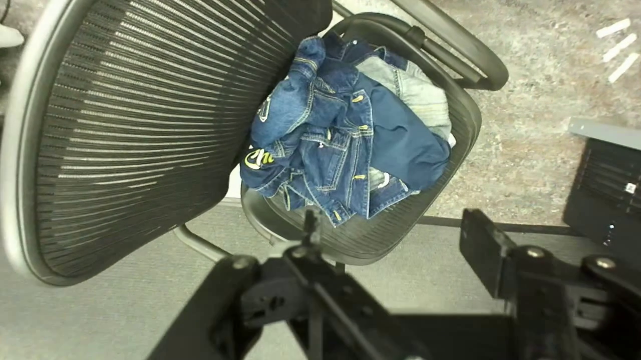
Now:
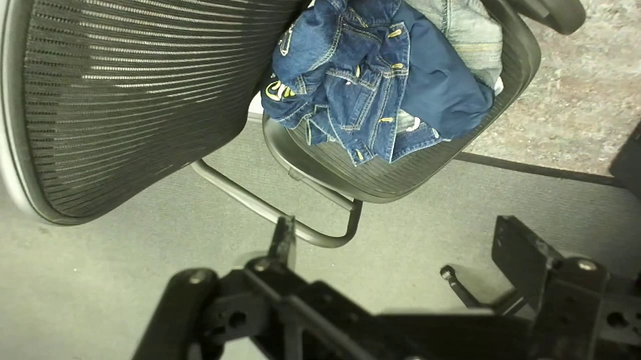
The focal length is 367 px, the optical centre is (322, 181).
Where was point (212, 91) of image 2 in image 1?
[198, 157]
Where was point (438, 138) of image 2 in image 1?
[408, 191]
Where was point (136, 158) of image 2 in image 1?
[128, 216]
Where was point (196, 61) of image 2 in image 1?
[187, 124]
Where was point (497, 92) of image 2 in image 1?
[451, 145]
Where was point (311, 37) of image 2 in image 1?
[288, 101]
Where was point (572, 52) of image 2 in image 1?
[505, 119]
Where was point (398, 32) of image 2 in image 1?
[360, 97]
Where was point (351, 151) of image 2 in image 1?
[329, 212]
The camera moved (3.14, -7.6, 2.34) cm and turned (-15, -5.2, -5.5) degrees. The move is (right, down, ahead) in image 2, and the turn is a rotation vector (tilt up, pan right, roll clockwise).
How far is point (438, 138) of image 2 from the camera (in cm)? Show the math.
Match in image 1: (408, 191)
Lens distortion: small
Corrected for the turn = (408, 191) rotated by (15, 5.2, 5.5) degrees = (450, 103)
Shift in y = 103 − 138 = -35 px
Pixels from centre = 103 − 181 = -78 px
Depth = (focal length × move down − pixels from centre × move ahead) / shift = (367 × (-7.6) − (-78) × 2.34) / (-35) = (-2789.2 − (-182.52)) / (-35) = -2606.68 / (-35) = 74.5 cm
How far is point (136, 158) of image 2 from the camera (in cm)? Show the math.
Match in image 1: (128, 216)
Lens distortion: small
Corrected for the turn = (128, 216) rotated by (15, 5.2, 5.5) degrees = (168, 103)
Shift in y = 103 − 158 = -55 px
Pixels from centre = 103 − 181 = -78 px
Depth = (focal length × move down − pixels from centre × move ahead) / shift = (367 × (-7.6) − (-78) × 2.34) / (-55) = (-2789.2 − (-182.52)) / (-55) = -2606.68 / (-55) = 47.4 cm
